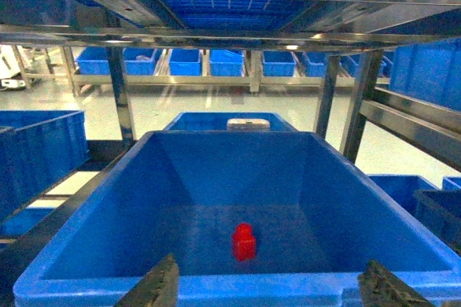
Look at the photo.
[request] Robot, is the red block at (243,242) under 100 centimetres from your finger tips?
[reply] yes
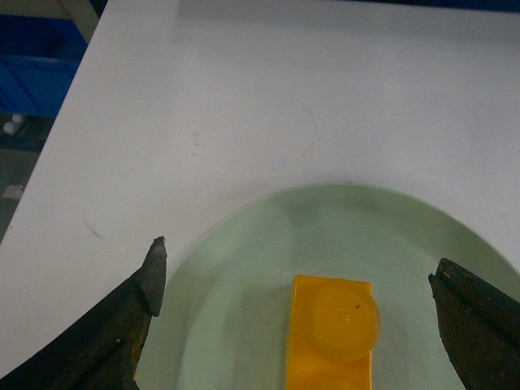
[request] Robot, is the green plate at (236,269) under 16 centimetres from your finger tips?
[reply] yes
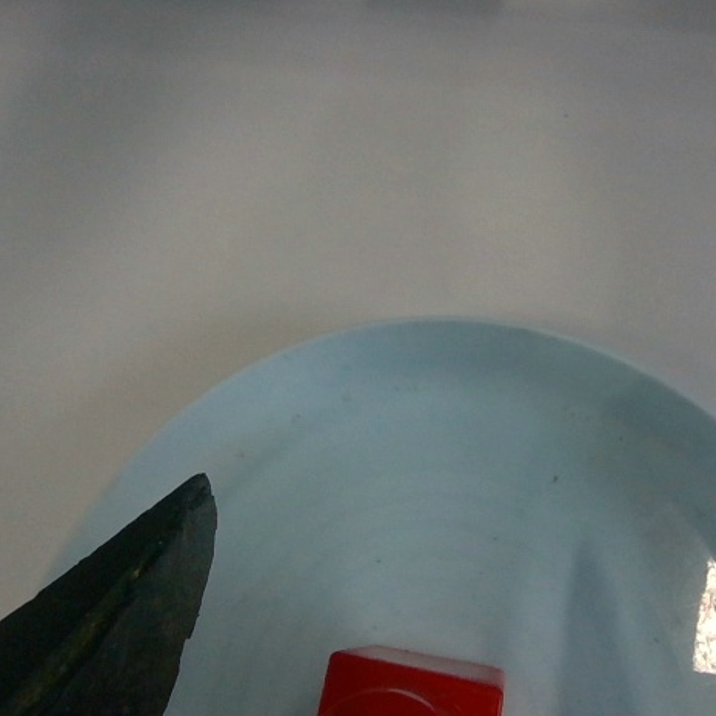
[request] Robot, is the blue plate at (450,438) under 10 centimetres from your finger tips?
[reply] yes
